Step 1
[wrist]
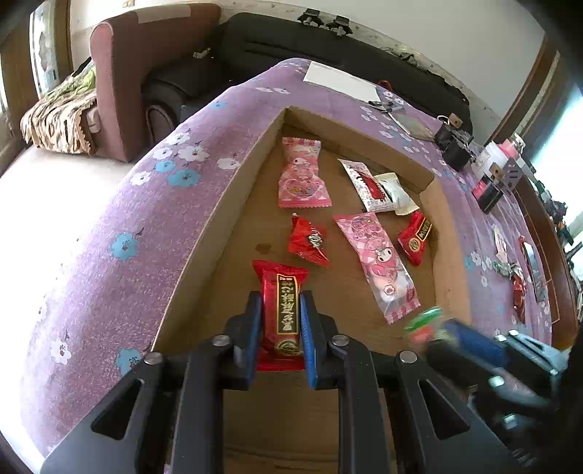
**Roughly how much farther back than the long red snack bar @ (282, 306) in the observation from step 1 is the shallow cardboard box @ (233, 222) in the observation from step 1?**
4.2cm.

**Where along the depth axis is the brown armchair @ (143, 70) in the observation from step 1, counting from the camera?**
Roughly 75.0cm.

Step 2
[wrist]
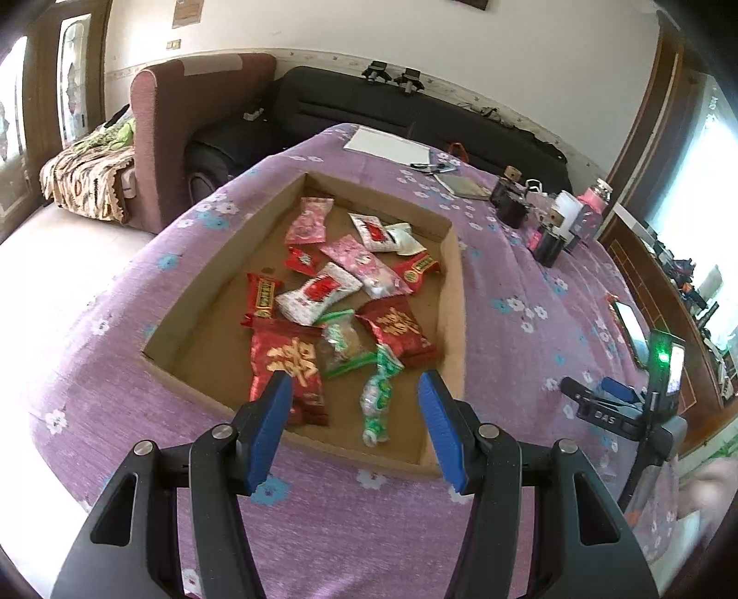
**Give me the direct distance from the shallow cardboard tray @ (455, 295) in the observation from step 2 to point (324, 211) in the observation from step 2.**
Estimated: 17.7cm.

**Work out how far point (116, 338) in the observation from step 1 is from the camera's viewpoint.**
The camera is 10.0cm from point (116, 338) in the observation from step 1.

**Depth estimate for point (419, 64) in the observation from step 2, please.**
I'd say 120.1cm.

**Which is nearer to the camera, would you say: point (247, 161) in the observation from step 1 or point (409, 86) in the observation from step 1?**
It's point (247, 161) in the observation from step 1.

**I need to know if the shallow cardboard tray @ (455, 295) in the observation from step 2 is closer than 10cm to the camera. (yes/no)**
No

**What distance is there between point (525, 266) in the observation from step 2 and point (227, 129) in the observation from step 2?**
Best guess: 138.0cm.

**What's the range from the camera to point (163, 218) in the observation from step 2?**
Maybe 114.7cm.

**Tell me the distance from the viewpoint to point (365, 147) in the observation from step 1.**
About 23.1cm.

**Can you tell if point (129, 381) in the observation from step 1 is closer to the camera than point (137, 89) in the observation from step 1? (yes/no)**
Yes

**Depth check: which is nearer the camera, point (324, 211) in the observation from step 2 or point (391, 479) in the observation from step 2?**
Looks like point (391, 479) in the observation from step 2.

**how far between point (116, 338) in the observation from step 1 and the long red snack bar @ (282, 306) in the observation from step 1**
Approximately 10.5cm.

